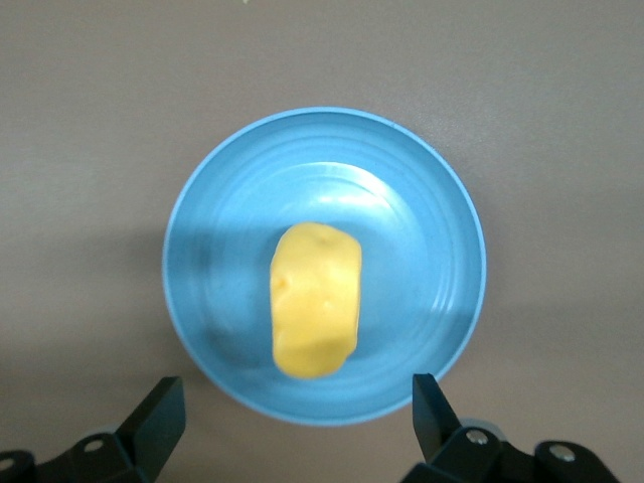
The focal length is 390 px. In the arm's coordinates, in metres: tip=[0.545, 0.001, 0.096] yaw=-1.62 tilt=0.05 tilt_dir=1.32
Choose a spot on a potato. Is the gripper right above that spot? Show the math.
Potato: at (316, 299)
Spot straight below the gripper: (308, 339)
Offset right in the image ≈ 0.005 m
Offset up in the image ≈ 0.023 m
Image right, in the arm's axes = (cos(yaw), sin(yaw)) = (cos(-1.62), sin(-1.62)) = (-0.049, -0.999)
Image up, in the arm's axes = (-sin(yaw), cos(yaw)) = (0.999, -0.049)
Move = offset right · image right + offset up · image up = 0.005 · (-0.049, -0.999) + 0.023 · (0.999, -0.049) = (0.023, -0.006) m
Goal = tip + move = (0.545, 0.001) + (0.023, -0.006) = (0.568, -0.005) m
Distance to move = √(0.023² + (-0.006)²) = 0.024 m
Lined up (within 0.02 m)? 0.024 ≥ 0.02, so no
